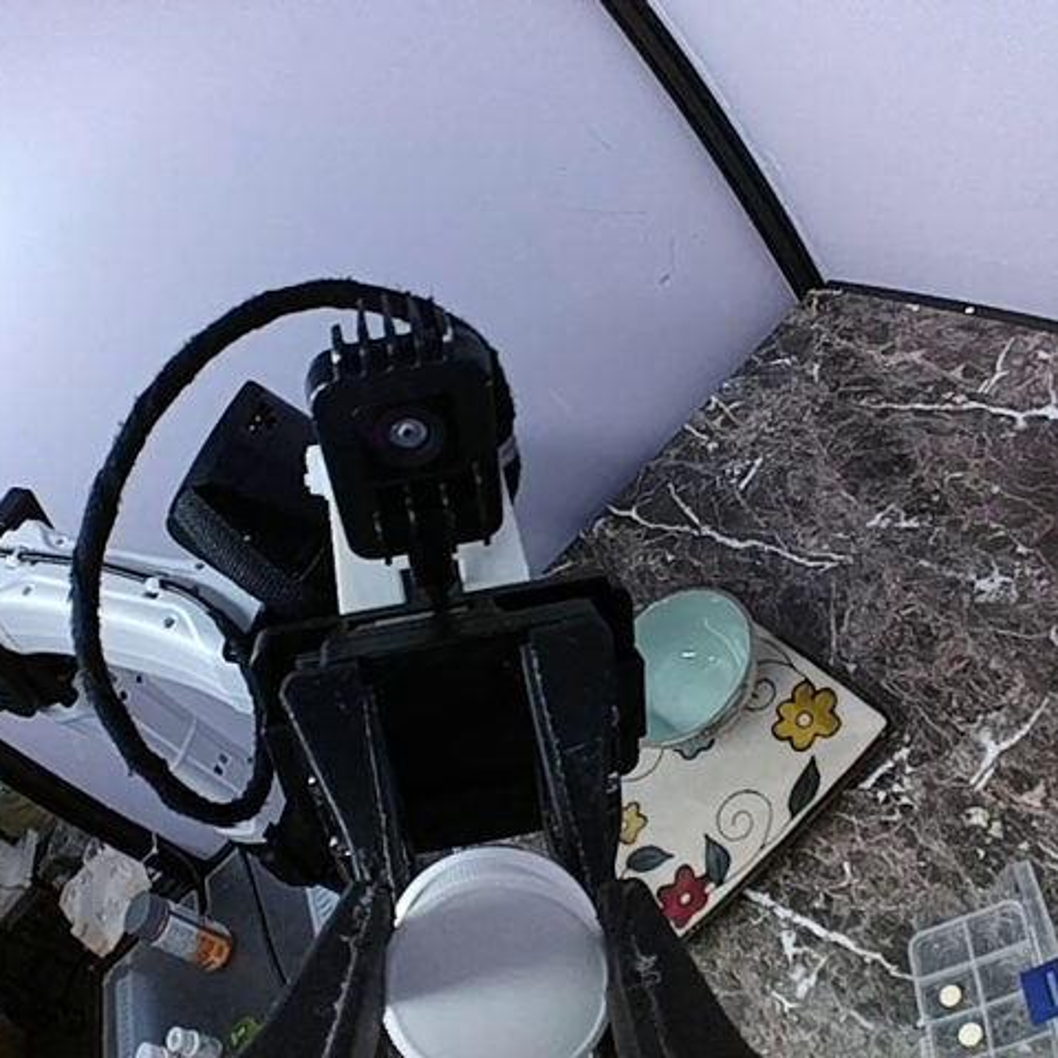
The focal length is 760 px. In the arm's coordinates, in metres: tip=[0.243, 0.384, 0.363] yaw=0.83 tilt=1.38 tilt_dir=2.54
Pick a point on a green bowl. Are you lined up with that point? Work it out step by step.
Green bowl: pixel (693, 633)
Going straight down, the gripper lands at: (495, 913)
Gap right in the picture ≈ -0.058 m, after correcting for the viewing angle (in raw pixels, the point is right of the landing spot)
Gap up in the picture ≈ 0.313 m
Picture right, in the arm's axes = (cos(yaw), sin(yaw)) = (cos(0.83), sin(0.83)) = (0.675, 0.738)
Picture up, in the arm's axes = (-sin(yaw), cos(yaw)) = (-0.738, 0.675)
Move = gap right · picture right + gap up · picture up = -0.058 · (0.675, 0.738) + 0.313 · (-0.738, 0.675) = (-0.270, 0.168) m
New position = tip + move = (0.243, 0.384) + (-0.270, 0.168) = (-0.027, 0.552) m
Length of the move = √((-0.270)² + 0.168²) = 0.318 m
Lined up (within 0.02 m)? 0.318 ≥ 0.02, so no
